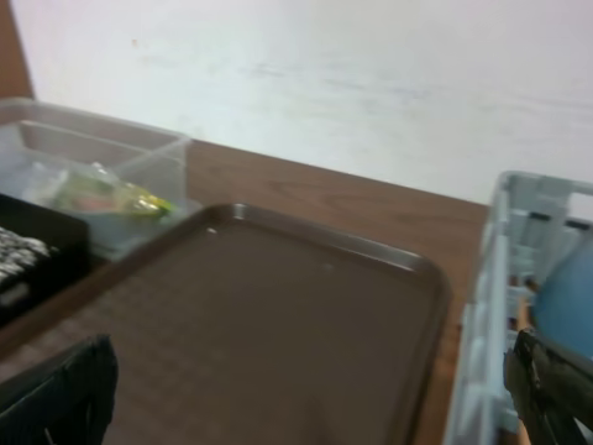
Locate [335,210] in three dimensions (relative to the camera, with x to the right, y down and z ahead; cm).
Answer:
(5.3, -1.6, 54.2)

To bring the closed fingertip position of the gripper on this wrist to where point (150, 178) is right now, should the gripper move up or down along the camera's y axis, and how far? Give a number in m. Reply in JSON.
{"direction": "up", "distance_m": 0.081}

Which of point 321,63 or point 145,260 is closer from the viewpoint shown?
point 145,260

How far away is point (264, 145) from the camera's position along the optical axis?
0.71 m

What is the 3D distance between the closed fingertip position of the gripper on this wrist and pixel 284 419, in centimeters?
20.1

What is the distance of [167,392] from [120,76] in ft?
2.35

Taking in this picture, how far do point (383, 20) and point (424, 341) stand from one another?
434 millimetres

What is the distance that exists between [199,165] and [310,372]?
44.9 cm

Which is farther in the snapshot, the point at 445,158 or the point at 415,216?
the point at 445,158

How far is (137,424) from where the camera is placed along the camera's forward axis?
26.2cm

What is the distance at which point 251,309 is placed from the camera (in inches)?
14.37

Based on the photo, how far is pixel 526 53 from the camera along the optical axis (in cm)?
48.7

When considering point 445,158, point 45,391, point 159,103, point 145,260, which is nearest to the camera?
point 45,391

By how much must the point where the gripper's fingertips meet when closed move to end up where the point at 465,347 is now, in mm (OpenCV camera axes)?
(117, 54, 184)

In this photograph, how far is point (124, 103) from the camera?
831 mm

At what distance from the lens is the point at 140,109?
818 mm

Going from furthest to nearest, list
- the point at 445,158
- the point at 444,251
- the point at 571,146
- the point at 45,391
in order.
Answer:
the point at 445,158 → the point at 571,146 → the point at 444,251 → the point at 45,391

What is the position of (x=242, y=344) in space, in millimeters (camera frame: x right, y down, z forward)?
(-43, 99, 327)

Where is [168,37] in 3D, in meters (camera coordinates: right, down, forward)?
(-0.228, -0.331, 0.717)

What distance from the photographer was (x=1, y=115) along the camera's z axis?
1.833 feet

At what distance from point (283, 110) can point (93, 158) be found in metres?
0.30

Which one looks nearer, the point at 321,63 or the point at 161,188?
the point at 161,188

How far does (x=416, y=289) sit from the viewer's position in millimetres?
398

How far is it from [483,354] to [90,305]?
1.051 ft

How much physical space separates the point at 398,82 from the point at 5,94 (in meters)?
0.88

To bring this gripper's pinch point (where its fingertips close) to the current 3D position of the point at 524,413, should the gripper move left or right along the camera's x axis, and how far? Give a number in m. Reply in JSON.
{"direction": "right", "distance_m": 0.049}

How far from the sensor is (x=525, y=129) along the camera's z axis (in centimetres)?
51.9
